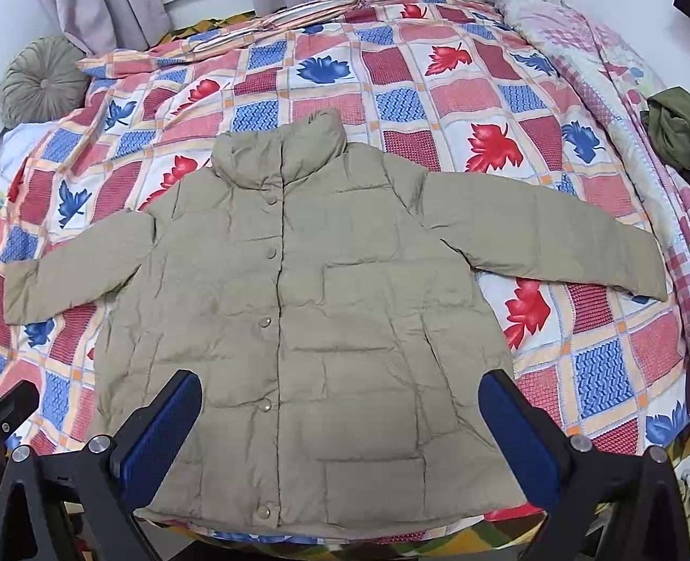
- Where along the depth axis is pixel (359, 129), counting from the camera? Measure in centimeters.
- 55.9 cm
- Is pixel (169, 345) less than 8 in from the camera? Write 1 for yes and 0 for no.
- 0
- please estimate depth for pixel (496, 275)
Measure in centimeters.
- 41.3 cm
